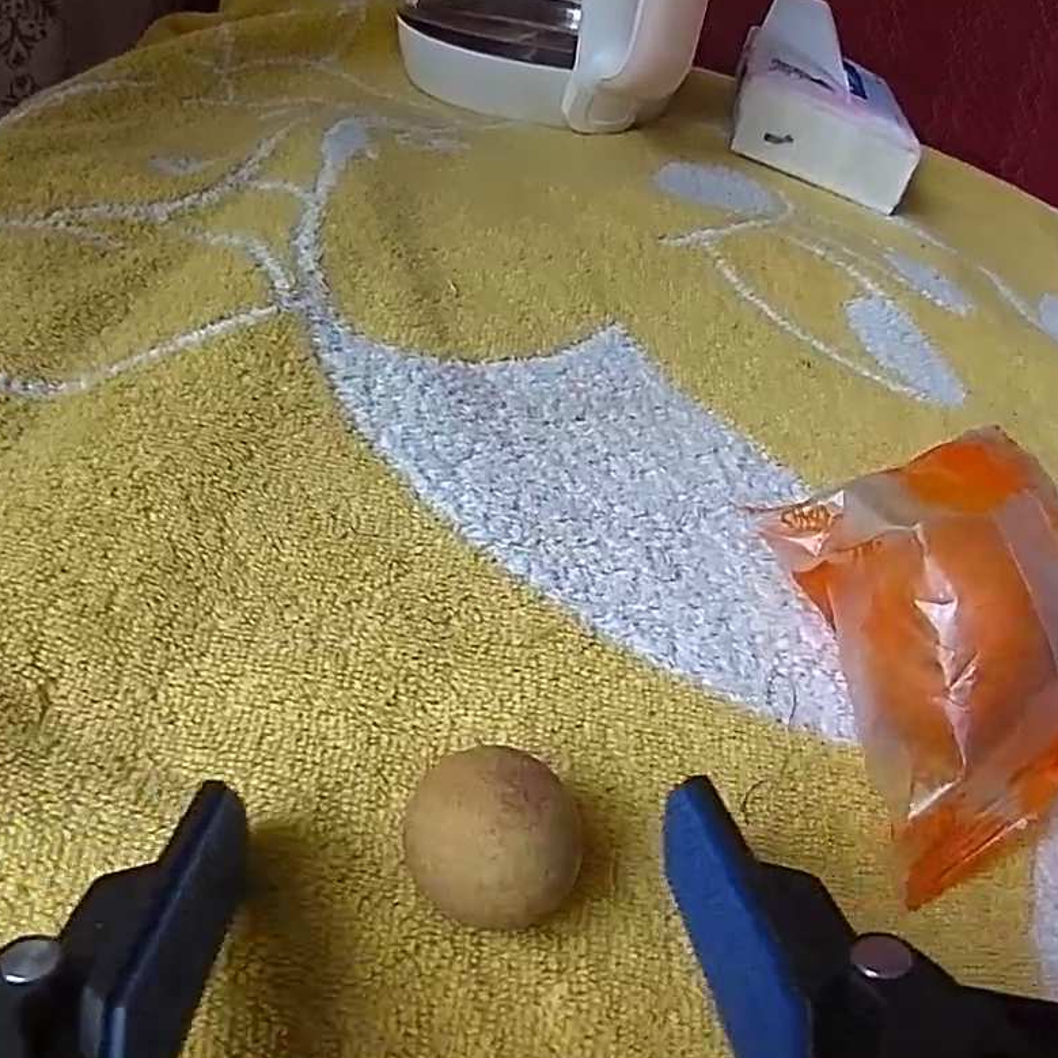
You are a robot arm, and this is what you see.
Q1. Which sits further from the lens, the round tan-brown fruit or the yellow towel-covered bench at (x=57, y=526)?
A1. yellow towel-covered bench

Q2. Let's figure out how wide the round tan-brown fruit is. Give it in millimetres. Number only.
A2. 27

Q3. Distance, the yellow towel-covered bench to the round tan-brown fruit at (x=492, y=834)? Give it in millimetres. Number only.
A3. 110

